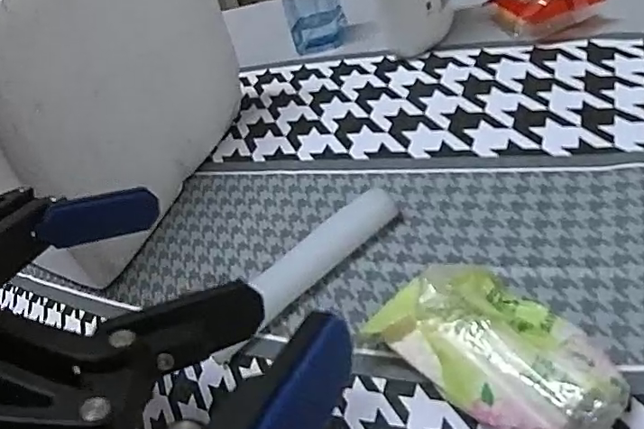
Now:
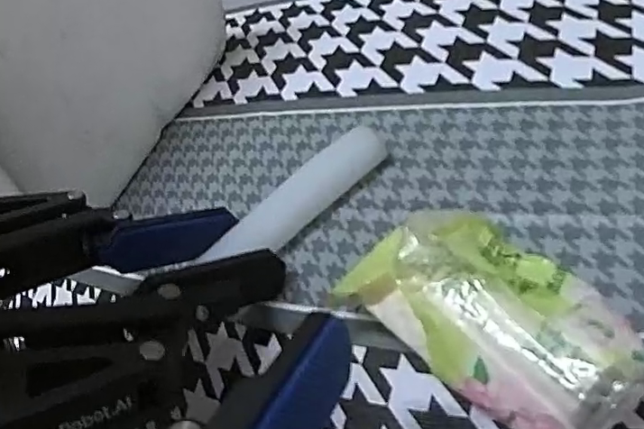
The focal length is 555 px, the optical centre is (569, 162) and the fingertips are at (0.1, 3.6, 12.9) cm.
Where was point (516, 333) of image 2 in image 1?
[516, 362]
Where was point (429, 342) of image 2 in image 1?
[444, 373]
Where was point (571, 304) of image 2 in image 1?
[560, 340]
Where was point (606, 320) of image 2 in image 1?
[589, 353]
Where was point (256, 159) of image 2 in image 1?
[278, 214]
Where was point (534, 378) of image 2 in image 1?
[530, 399]
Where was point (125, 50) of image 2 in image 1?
[151, 108]
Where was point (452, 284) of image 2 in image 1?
[463, 324]
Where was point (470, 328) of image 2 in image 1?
[478, 360]
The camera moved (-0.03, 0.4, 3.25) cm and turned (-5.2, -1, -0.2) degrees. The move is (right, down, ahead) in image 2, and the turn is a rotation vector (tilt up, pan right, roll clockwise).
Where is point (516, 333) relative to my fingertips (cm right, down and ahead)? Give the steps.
In image 1: (516, 362)
Lens distortion: too large to triangulate
Estimated depth: about 12.4 cm
Right of the camera: about -1.2 cm
Down from the camera: about 4.0 cm
Offset = (right, down, depth) - fingertips = (-1.2, 4.0, 12.4) - (0.1, 3.6, 12.9) = (-1.3, 0.4, -0.5) cm
Would the fingertips close on that exact spot? yes
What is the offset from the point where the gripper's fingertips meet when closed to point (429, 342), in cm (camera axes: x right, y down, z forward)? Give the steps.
In image 1: (444, 373)
Lens distortion: large, but it has little effect on this depth
With the camera's turn undone = (444, 373) rotated by (5.2, 1, 0.2) degrees = (457, 316)
Shift in x = 457 - 429 = 28 px
Pixels from centre = 457 - 569 = -112 px
Depth = (focal length * move right - pixels from centre * move ahead) / shift = (555 * (-0.03) - (-112) * 3.25) / 28 = (-16.65 - (-364)) / 28 = 347.35 / 28 = 12.4 cm
Right of the camera: about -3.3 cm
Down from the camera: about 4.3 cm
Offset = (right, down, depth) - fingertips = (-3.3, 4.3, 12.4) - (0.1, 3.6, 12.9) = (-3.4, 0.7, -0.5) cm
Would the fingertips close on that exact spot? maybe
